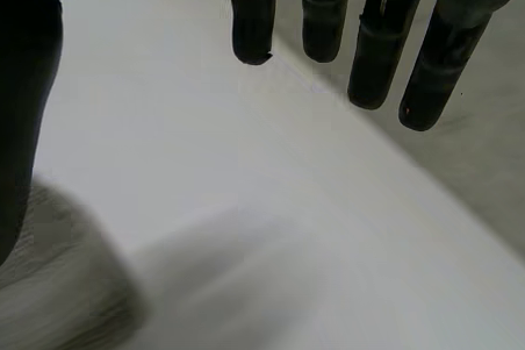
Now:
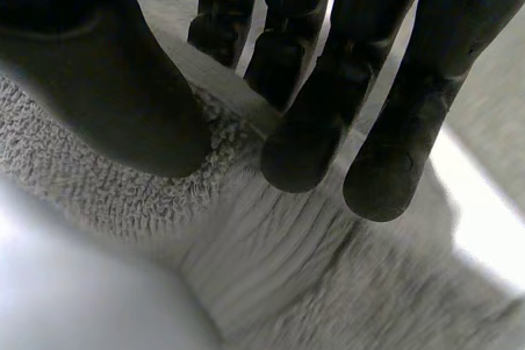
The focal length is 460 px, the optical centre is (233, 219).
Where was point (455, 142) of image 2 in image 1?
[371, 126]
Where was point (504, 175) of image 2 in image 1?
[416, 148]
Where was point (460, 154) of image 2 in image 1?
[376, 135]
